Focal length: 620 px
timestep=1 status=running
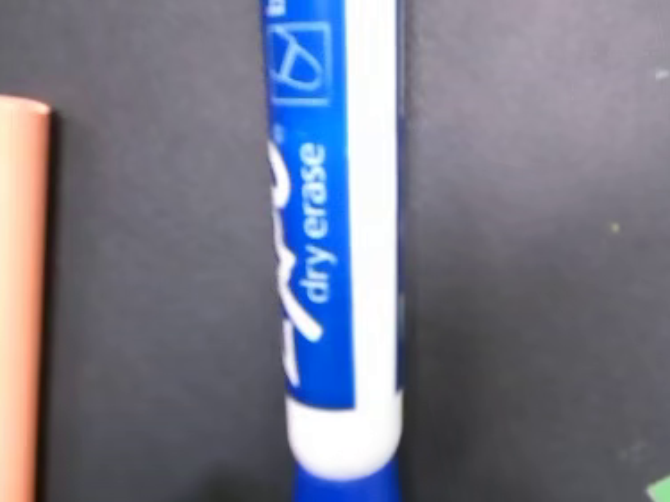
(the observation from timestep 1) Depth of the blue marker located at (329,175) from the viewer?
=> 77 millimetres
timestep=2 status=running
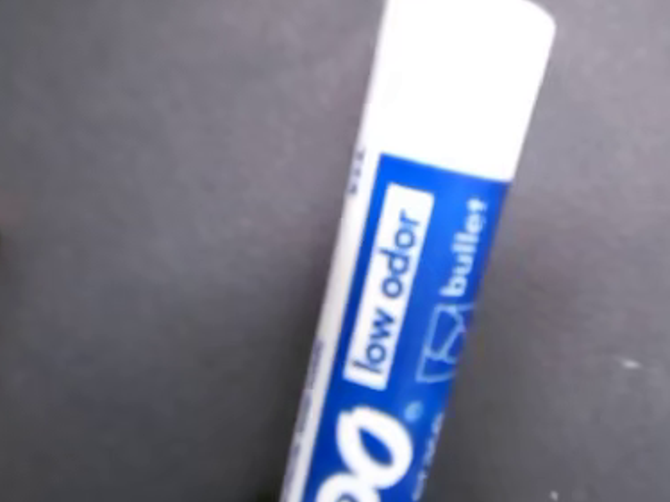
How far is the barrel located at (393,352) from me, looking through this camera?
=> 61 millimetres
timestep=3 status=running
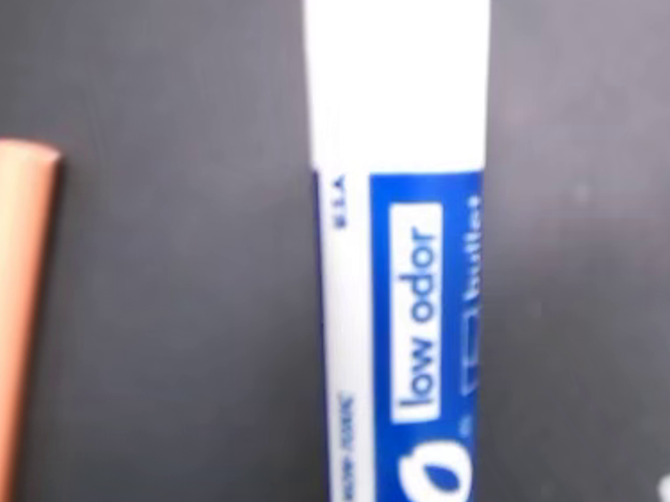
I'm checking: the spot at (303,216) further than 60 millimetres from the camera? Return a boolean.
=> True
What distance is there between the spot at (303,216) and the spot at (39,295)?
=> 56 millimetres
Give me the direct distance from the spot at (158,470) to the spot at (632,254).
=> 100 millimetres
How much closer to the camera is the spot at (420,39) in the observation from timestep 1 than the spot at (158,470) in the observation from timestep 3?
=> 46 millimetres
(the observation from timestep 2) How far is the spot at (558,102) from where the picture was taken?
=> 73 millimetres
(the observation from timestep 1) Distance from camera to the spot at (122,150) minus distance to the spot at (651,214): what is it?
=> 23 millimetres
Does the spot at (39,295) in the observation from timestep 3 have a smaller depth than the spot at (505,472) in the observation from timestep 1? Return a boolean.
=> False
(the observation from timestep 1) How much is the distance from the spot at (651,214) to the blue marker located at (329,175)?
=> 45 millimetres
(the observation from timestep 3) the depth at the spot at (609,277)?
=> 96 millimetres
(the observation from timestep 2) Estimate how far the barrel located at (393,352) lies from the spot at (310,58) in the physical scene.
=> 41 millimetres
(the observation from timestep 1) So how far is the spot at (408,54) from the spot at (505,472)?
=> 67 millimetres
